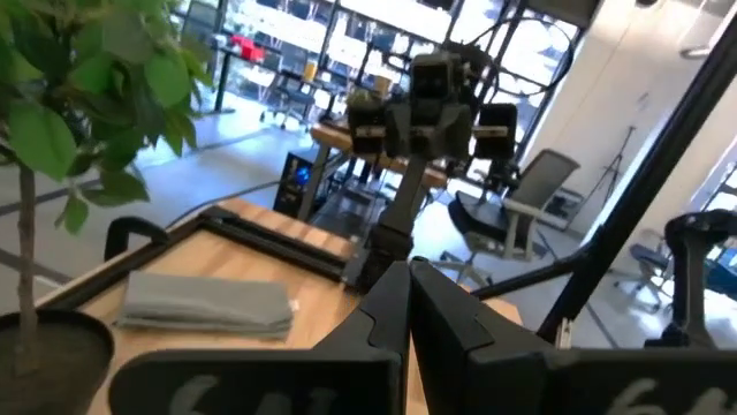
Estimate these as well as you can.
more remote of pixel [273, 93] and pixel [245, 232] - pixel [273, 93]
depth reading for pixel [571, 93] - 170.6 inches
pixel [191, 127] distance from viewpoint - 11.4 inches
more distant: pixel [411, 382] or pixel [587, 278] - pixel [587, 278]
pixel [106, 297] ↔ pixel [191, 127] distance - 14.7 inches
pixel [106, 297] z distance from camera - 20.3 inches
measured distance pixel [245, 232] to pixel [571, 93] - 182.1 inches
